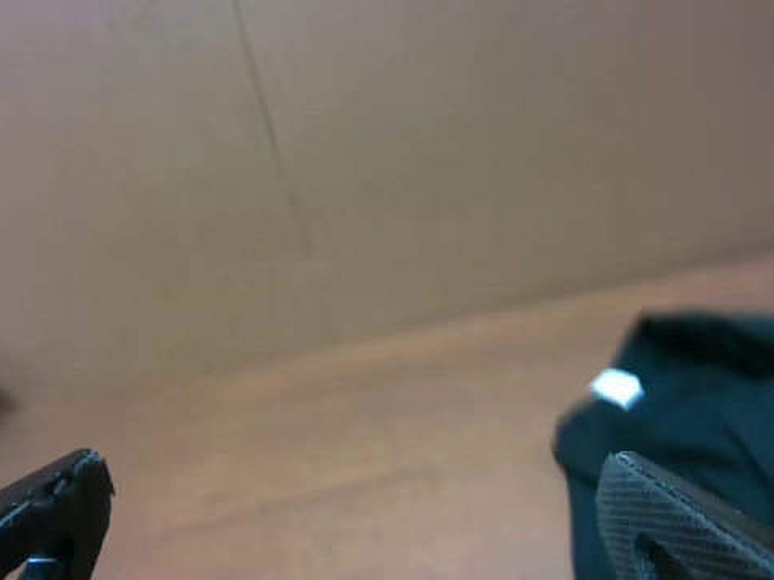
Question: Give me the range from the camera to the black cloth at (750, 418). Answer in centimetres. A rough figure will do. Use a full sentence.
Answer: Looking through the camera, the black cloth is about 30 cm away.

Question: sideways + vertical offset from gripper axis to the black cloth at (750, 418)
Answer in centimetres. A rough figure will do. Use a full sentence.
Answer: To center the black cloth at (750, 418) on the tool axis, the gripper moves 23 cm right and 12 cm down.

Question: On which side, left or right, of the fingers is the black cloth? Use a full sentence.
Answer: Relative to the end effector, the black cloth falls on the right.

